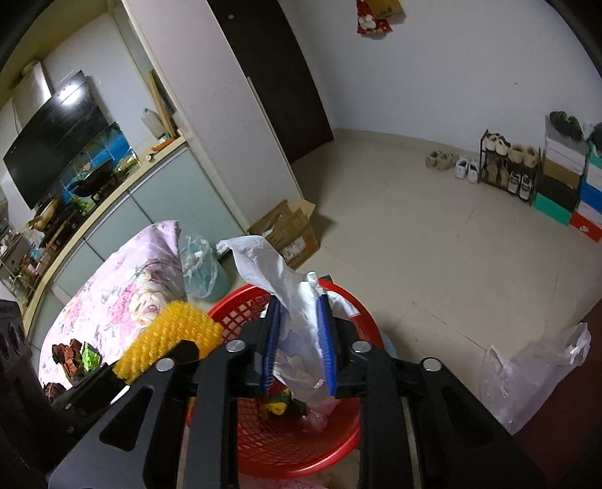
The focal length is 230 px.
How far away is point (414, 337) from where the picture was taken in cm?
72.5

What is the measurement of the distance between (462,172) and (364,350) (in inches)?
60.33

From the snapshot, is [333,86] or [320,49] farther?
[333,86]

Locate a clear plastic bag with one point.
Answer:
[534,372]

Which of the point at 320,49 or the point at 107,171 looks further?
the point at 320,49

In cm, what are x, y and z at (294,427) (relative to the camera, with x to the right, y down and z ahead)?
(-0.5, 23.2, 23.2)

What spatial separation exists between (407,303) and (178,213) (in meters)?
1.174

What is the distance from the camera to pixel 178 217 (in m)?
1.112

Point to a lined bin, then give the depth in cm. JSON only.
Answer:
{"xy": [201, 269], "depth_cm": 105.5}

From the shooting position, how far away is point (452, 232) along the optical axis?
3.114 ft

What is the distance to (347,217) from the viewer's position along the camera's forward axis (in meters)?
1.287

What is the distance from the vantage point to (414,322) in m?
0.764

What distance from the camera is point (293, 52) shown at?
1534 mm

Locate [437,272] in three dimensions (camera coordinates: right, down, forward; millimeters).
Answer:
(590, 108, 857)

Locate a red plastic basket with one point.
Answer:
(339, 448)

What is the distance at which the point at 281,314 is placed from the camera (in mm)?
106

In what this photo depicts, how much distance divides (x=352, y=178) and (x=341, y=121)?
2.903ft

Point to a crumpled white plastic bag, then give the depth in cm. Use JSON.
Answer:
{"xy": [290, 301], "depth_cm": 11.2}

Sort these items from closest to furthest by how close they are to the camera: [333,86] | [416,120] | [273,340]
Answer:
[273,340]
[416,120]
[333,86]

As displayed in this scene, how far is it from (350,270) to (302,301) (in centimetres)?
95.7

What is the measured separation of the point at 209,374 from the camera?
59 millimetres
